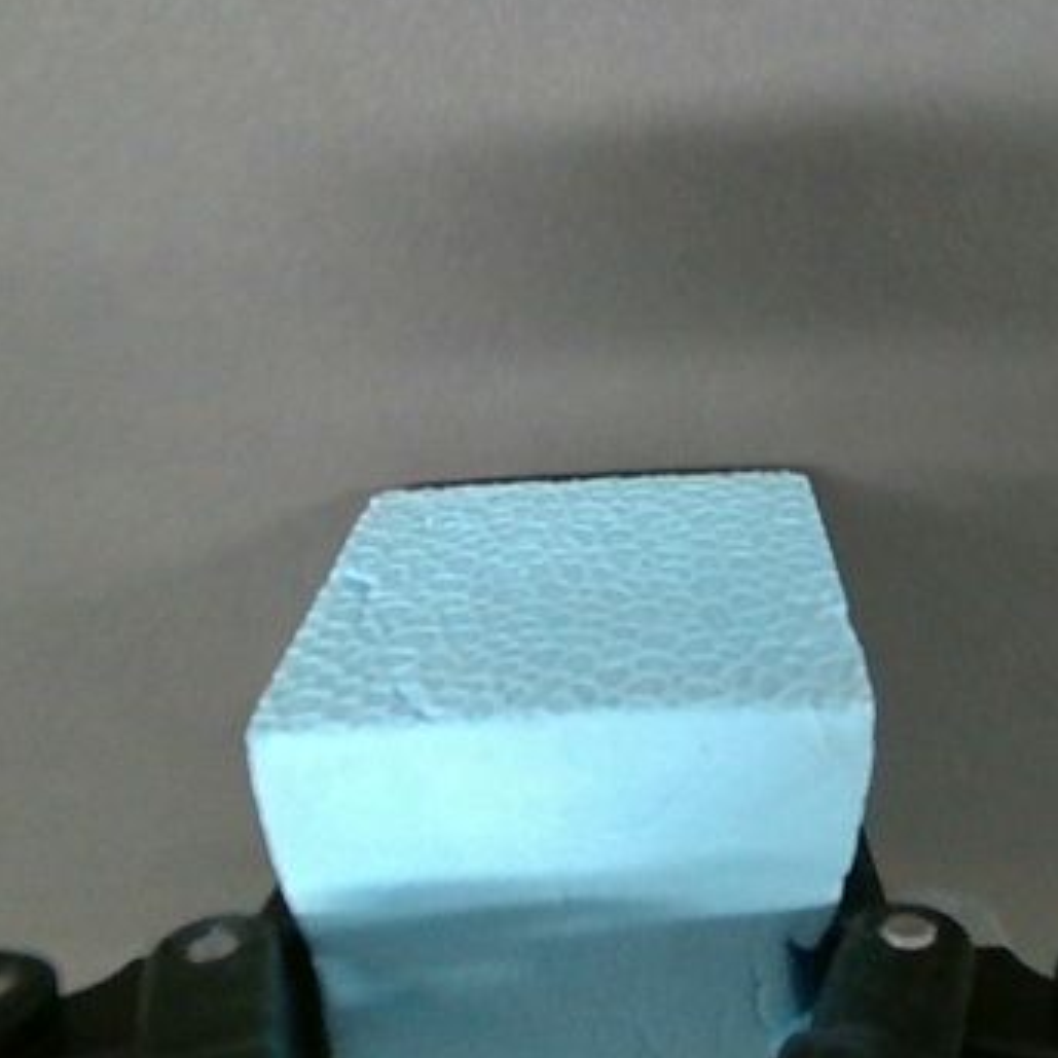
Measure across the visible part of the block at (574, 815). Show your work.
Real span ≈ 5.7 cm
Endpoints: (260, 815), (859, 815)
Apparent span = 859 - 260 = 599 px
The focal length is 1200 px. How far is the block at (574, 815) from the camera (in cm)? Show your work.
Distance = focal length × real span / apparent span = 1200 × 5.7 / 599 = 11.4 cm
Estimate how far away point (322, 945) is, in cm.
12.1
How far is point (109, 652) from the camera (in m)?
0.174
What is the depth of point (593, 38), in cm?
14.7
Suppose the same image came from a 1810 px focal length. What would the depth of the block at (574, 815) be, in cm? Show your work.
Distance = focal length × real span / apparent span = 1810 × 5.7 / 599 = 17.2 cm
